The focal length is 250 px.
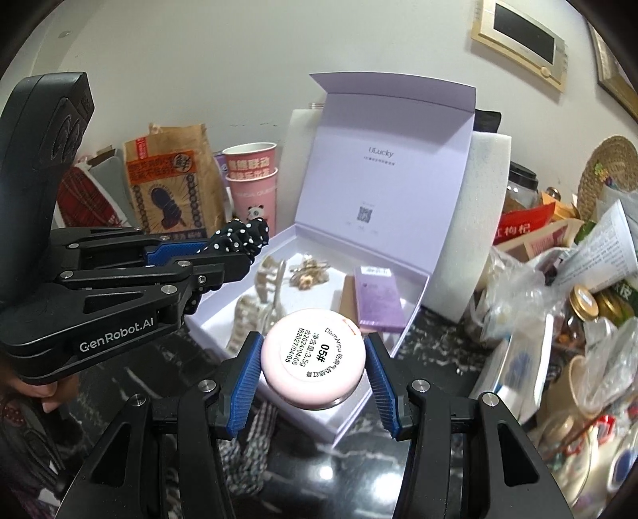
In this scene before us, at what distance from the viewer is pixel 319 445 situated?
190 millimetres

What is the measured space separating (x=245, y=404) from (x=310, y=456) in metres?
0.16

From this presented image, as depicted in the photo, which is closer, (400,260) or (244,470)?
(244,470)

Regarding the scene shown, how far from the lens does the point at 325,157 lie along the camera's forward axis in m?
0.34

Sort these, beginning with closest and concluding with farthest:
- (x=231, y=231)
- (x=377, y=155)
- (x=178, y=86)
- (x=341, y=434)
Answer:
(x=231, y=231)
(x=341, y=434)
(x=377, y=155)
(x=178, y=86)

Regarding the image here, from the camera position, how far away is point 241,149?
38.1 cm

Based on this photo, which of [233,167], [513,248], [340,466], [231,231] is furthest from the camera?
[233,167]

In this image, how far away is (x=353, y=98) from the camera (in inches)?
11.64

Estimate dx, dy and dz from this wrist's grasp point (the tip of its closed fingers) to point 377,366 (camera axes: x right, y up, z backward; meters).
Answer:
(0.024, -0.001, 0.039)

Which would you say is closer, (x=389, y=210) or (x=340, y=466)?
(x=340, y=466)

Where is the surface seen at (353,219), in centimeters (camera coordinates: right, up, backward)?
(5.4, 7.4, -33.6)

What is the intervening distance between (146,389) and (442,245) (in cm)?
40.4

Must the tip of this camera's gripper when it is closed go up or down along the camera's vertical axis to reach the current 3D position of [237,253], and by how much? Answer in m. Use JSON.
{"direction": "up", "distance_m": 0.048}

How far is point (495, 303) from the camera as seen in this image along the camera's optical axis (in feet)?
0.71

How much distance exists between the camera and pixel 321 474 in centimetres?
16.7

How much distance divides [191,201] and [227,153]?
0.343ft

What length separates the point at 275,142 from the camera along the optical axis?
0.57 metres

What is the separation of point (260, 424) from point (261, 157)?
13.84 inches

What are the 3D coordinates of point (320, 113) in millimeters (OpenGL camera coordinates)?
(10, 253, -332)

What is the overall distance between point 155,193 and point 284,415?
1.314ft

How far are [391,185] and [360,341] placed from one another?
0.25 meters

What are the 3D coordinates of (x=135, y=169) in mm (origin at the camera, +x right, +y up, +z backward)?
(-309, 177, -312)

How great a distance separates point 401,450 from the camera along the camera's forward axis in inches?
7.10

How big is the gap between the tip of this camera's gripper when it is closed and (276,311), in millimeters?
155

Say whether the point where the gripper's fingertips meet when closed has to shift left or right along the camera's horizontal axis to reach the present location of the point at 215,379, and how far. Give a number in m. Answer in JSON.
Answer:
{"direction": "left", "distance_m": 0.037}

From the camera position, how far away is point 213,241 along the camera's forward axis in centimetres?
14.8

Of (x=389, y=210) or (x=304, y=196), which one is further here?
(x=304, y=196)
